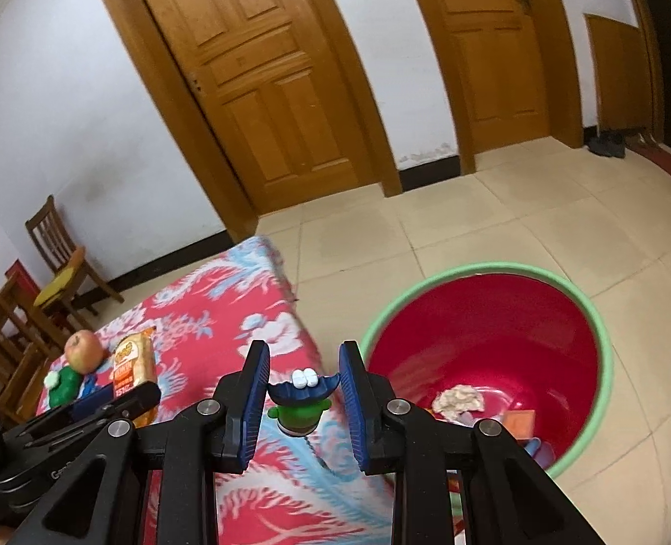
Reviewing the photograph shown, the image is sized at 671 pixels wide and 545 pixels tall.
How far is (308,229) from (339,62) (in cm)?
90.9

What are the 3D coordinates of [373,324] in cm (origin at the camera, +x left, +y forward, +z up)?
(-3.8, 30.1, -5.2)

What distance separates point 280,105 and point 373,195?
0.710 metres

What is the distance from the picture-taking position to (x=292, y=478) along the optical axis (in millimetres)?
183

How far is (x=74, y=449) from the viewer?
84mm

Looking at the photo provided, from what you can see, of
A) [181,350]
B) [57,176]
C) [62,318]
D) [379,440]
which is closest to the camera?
[379,440]

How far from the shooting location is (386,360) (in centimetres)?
31.3

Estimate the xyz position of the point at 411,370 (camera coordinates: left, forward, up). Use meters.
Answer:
(-0.099, 0.368, -0.124)

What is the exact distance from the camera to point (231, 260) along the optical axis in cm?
45.4

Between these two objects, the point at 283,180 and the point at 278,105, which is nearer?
the point at 278,105

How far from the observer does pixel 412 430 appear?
6.9cm

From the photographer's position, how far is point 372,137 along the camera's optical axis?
1.352 m

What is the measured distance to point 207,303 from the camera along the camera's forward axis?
390 millimetres

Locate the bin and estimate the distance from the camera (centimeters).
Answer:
(490, 343), 36.6 centimeters

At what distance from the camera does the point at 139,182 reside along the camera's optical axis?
1378 millimetres

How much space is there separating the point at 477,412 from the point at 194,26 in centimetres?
192.5

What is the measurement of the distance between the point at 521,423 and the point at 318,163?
161.2 cm

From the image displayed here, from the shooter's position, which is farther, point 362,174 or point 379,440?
point 362,174
